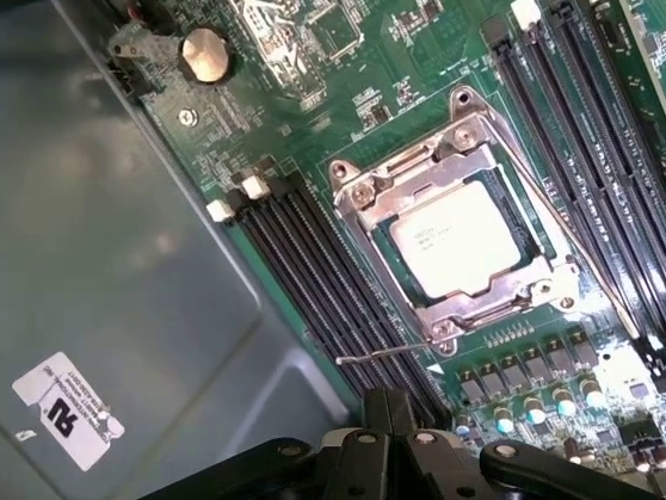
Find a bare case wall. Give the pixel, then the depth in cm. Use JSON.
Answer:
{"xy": [90, 204], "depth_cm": 16.4}

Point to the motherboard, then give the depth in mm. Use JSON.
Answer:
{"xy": [362, 97], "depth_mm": 184}

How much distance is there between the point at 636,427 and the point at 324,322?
0.493 ft

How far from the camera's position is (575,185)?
17.1 cm

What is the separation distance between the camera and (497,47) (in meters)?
0.151

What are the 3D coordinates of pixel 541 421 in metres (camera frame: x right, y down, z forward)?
(0.099, 0.082, 0.217)

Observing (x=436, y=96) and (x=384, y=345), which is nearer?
(x=436, y=96)

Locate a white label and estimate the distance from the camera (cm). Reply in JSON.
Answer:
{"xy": [69, 411], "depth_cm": 12.9}

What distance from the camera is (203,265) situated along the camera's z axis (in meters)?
0.202

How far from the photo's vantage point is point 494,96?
17.2 cm

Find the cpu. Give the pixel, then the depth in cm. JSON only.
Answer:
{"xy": [458, 240], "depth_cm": 18.7}

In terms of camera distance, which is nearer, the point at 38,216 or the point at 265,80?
the point at 38,216

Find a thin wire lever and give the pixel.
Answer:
(380, 355)

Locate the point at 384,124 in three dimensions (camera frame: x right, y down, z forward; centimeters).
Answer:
(2.1, -5.0, 18.6)

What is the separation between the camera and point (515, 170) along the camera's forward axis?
17.7cm

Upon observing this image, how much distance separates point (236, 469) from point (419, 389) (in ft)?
0.488

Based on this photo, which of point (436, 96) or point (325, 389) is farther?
point (325, 389)

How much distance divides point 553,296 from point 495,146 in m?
0.066

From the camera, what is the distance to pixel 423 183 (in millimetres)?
182

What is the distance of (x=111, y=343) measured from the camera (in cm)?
14.9

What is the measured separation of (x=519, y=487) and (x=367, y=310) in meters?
0.130

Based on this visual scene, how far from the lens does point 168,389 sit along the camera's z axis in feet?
0.522
